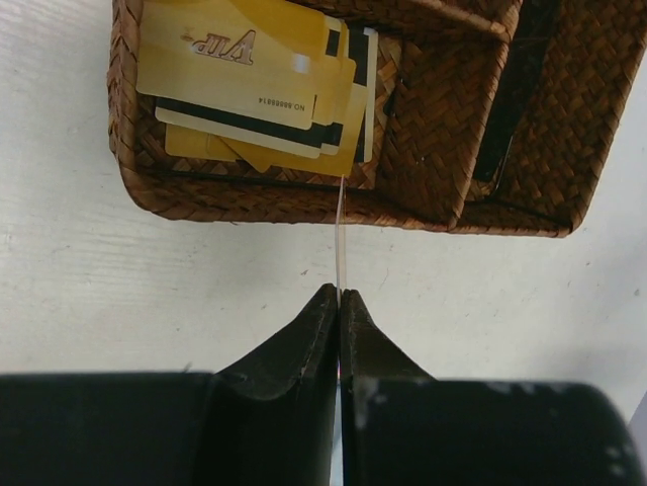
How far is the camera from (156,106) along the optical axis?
0.667 ft

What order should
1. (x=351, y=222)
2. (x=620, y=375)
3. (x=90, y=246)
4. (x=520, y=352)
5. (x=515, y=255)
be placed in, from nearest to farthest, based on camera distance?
1. (x=351, y=222)
2. (x=90, y=246)
3. (x=515, y=255)
4. (x=520, y=352)
5. (x=620, y=375)

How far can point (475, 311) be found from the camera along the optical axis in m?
0.377

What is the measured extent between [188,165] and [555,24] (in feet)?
0.837

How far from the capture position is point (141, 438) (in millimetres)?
31

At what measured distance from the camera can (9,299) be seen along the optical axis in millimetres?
221

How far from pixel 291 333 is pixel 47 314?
18.7 centimetres

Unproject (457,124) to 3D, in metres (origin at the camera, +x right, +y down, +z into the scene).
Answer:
(0.068, -0.060, 0.217)

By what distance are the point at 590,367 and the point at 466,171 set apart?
441 mm

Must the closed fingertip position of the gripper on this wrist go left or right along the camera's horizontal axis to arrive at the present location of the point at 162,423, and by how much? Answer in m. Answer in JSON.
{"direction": "left", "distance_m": 0.017}

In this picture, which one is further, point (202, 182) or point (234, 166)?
point (234, 166)

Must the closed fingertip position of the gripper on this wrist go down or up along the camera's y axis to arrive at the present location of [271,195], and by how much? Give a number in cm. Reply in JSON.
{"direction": "up", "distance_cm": 4.1}

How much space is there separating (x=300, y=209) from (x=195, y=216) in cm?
4.9

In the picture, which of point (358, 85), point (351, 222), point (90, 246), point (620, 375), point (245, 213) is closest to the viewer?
point (245, 213)

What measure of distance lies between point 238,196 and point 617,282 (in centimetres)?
46.2

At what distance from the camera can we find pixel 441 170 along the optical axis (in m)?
0.226

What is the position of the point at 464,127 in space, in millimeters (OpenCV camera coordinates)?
(70, -57, 212)

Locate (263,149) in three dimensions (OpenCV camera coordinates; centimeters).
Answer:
(-3.1, -5.0, 23.6)

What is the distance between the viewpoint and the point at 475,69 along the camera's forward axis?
0.208 meters

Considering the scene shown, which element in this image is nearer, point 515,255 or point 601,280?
point 515,255

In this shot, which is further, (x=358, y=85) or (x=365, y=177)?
(x=365, y=177)

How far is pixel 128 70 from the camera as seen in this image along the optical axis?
136 mm

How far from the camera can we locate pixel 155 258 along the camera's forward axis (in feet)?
0.798

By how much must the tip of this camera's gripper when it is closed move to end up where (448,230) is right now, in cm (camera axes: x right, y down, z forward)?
(5.7, -2.5, 6.8)

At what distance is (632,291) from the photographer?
0.489m

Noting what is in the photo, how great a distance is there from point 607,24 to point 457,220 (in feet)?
0.540

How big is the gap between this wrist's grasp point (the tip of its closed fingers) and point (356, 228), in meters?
0.146
